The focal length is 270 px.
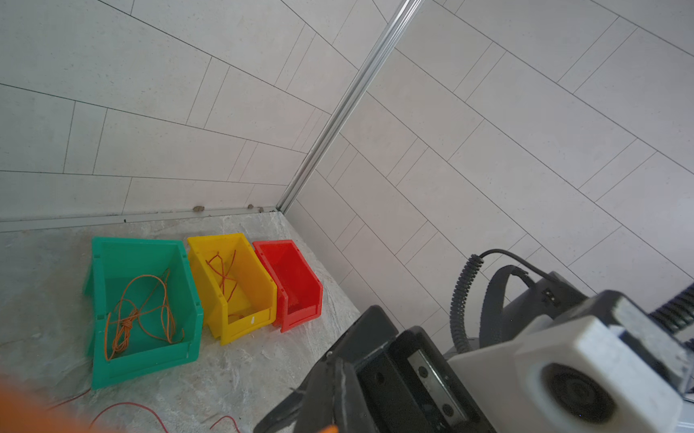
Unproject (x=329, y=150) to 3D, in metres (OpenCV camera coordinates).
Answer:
(-0.057, -0.187, 0.824)

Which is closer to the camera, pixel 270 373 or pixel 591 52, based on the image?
pixel 270 373

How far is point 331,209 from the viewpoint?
2.734ft

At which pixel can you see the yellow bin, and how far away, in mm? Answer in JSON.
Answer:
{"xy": [249, 322], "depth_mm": 465}

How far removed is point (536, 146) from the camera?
0.596 metres

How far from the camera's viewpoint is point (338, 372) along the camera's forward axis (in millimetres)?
85

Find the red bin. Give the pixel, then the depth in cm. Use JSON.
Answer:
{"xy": [299, 314], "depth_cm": 54.8}

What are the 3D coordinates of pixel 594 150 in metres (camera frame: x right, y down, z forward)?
(0.488, -0.121, 0.555)

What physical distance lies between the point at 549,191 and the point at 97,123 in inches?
33.20

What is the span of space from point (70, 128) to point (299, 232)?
58.8 centimetres

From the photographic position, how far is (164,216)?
0.565m

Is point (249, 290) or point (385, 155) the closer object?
point (249, 290)

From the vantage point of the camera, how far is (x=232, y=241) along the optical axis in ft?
1.759

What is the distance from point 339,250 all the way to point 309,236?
11.7 cm

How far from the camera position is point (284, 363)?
496 millimetres

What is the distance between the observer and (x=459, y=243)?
677mm

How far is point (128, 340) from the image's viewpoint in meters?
0.365

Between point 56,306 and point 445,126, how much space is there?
777 millimetres

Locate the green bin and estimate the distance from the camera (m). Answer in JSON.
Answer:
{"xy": [148, 360], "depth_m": 0.339}

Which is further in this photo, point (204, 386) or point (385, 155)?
point (385, 155)
